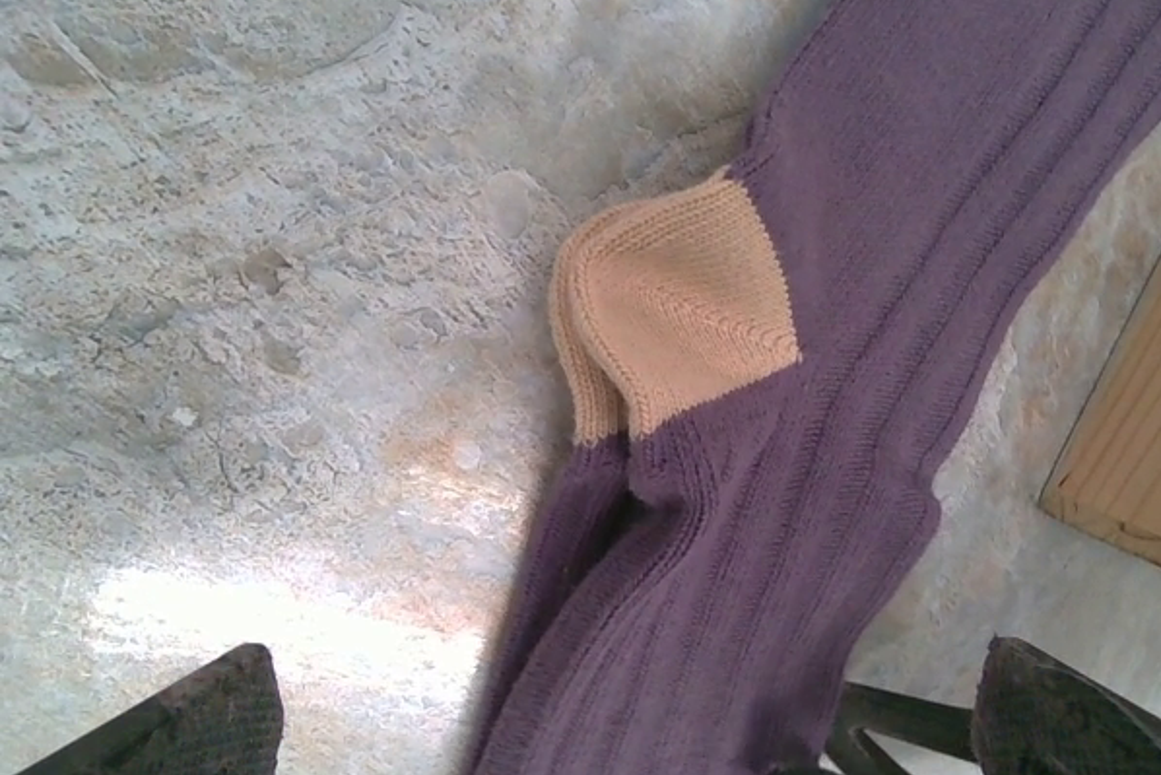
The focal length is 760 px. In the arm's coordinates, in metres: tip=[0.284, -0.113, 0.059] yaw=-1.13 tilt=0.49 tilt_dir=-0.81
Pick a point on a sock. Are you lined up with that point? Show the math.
Sock: at (796, 319)
Going straight down, the gripper lands at: (496, 515)
Gap right in the picture ≈ 0.054 m
Gap up in the picture ≈ 0.034 m
Picture right, in the arm's axes = (cos(yaw), sin(yaw)) = (cos(-1.13), sin(-1.13)) = (0.427, -0.904)
Picture up, in the arm's axes = (-sin(yaw), cos(yaw)) = (0.904, 0.427)
Move = gap right × picture right + gap up × picture up = 0.054 × (0.427, -0.904) + 0.034 × (0.904, 0.427) = (0.054, -0.034) m
New position = tip + move = (0.284, -0.113) + (0.054, -0.034) = (0.338, -0.147) m
Distance to move = √(0.054² + (-0.034)²) = 0.064 m
Lined up (within 0.02 m)? 0.064 ≥ 0.02, so no
